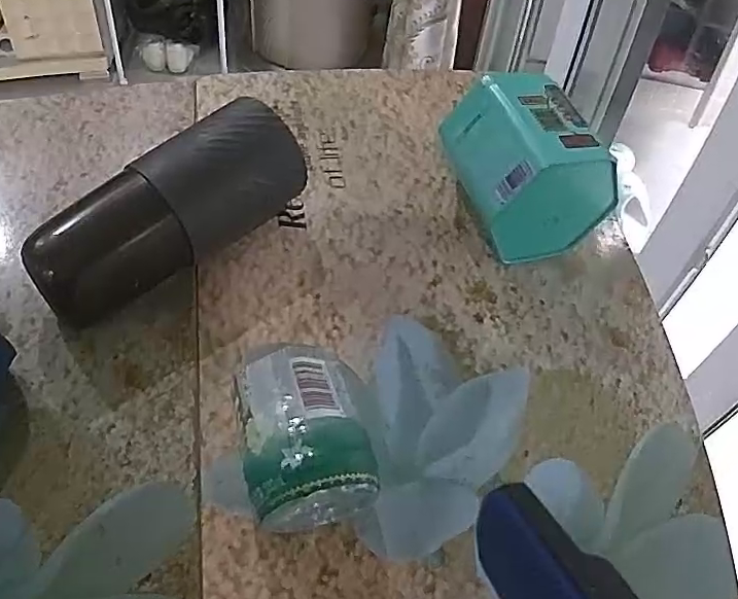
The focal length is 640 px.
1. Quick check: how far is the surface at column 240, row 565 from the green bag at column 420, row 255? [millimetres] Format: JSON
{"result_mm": null}
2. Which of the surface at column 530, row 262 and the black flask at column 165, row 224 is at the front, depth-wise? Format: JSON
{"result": "black flask at column 165, row 224"}
